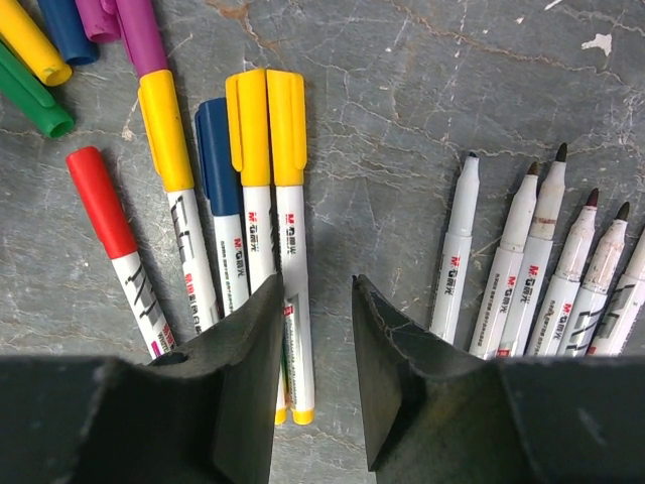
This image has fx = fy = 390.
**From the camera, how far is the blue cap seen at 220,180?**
143 mm

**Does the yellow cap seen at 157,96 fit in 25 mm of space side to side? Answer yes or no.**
yes

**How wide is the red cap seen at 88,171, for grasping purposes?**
12 mm

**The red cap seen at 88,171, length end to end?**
40 mm

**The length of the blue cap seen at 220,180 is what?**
40 mm

